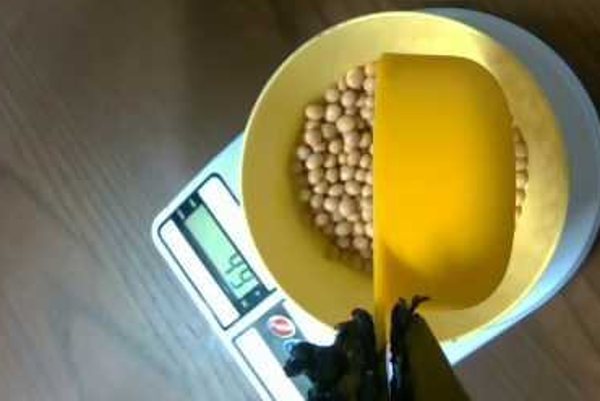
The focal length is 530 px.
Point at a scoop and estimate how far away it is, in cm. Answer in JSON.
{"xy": [443, 140], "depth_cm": 11.5}
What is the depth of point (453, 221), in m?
0.112
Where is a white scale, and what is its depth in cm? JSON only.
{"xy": [201, 237], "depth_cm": 28.1}
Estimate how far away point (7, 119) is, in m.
0.332
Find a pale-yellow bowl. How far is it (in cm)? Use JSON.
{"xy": [328, 288], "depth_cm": 21.0}
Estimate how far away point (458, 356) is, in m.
0.245
